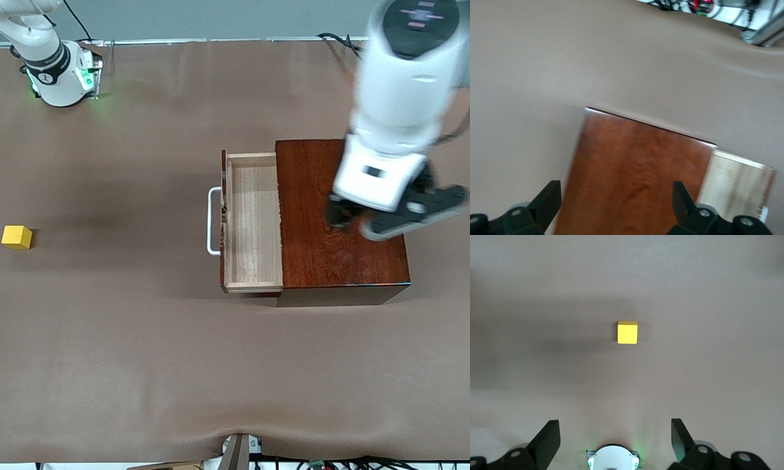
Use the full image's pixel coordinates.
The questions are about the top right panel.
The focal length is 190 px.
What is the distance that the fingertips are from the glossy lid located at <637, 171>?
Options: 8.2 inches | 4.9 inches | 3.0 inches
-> 8.2 inches
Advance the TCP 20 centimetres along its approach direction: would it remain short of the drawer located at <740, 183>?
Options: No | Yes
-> Yes
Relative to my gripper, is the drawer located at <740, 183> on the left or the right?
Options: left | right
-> right
